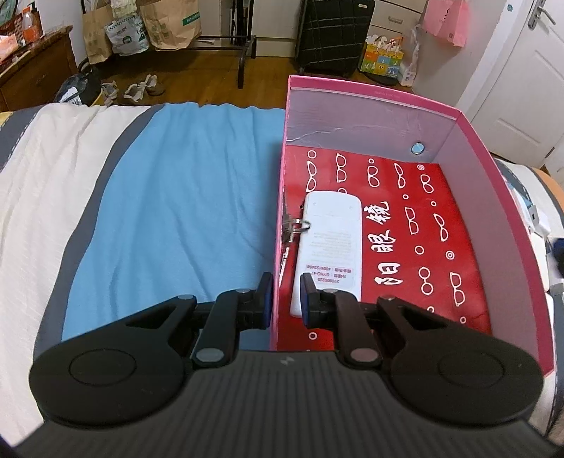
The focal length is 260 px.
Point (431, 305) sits 0.200 metres from the camera.
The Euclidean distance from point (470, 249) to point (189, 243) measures 0.288 metres.
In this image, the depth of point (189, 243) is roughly 0.240 metres.
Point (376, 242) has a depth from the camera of 0.234 metres.
